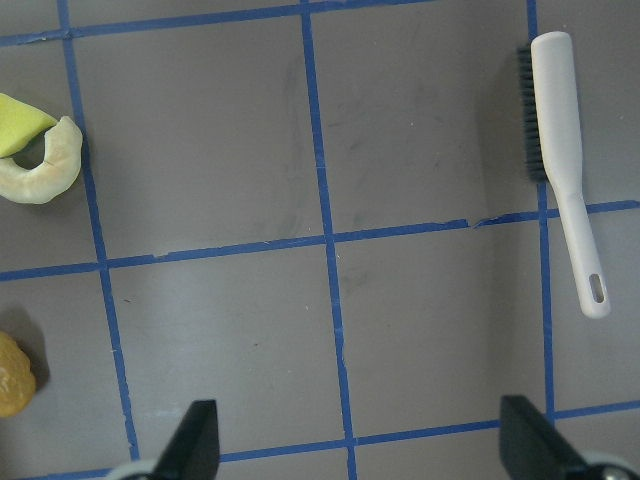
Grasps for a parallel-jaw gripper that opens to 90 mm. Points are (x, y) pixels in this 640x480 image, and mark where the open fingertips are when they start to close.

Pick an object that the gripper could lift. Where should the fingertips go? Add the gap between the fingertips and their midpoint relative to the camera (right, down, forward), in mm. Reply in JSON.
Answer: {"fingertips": [[525, 183], [586, 164]], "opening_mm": 65, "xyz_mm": [239, -69, 473]}

